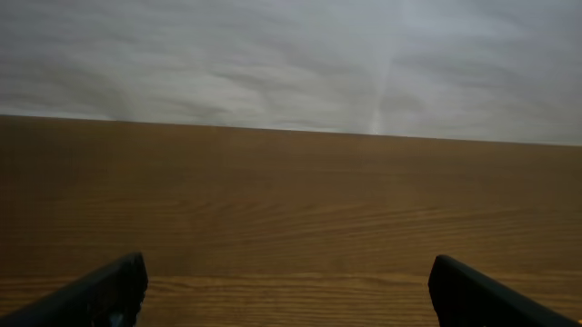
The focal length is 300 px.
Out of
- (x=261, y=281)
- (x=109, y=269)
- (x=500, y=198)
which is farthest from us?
(x=500, y=198)

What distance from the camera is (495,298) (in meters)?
0.066

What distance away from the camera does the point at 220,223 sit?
37.1 cm

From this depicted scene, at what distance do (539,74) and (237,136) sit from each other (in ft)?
2.173

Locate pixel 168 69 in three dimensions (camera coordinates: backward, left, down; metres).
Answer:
(-0.567, 0.223, -0.183)

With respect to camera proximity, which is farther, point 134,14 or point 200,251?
point 134,14

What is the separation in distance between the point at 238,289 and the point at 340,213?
180 millimetres

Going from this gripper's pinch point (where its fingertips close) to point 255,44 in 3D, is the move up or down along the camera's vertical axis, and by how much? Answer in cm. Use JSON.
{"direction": "up", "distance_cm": 26.2}

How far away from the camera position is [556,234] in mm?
412

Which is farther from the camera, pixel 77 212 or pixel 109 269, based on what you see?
pixel 77 212

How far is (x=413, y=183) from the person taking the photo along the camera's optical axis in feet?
1.648

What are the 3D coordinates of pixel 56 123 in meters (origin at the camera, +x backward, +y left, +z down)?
(-0.574, 0.447, -0.079)

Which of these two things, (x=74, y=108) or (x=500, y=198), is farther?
(x=74, y=108)

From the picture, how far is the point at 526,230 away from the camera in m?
0.415

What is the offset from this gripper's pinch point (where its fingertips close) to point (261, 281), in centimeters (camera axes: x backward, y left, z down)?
(-20.6, 2.4, 8.4)

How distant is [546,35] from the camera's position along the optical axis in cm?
59.0

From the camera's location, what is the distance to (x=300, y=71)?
23.18 inches

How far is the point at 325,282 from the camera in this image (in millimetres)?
307

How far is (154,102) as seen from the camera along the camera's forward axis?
1.956 feet

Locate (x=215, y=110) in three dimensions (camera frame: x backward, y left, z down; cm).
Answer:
(-61.6, 14.5, -11.3)

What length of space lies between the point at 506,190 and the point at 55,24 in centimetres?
84.4

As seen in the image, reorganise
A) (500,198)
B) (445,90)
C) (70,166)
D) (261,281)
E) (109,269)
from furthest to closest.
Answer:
(445,90)
(500,198)
(70,166)
(261,281)
(109,269)

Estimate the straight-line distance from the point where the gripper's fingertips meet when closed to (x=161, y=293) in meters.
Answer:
0.234

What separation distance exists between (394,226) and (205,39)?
0.457 m

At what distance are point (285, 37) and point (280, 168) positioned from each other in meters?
0.252

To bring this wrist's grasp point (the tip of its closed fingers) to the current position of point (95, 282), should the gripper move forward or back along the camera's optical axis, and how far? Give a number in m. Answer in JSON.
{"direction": "back", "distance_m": 0.019}

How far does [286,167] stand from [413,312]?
0.949 ft
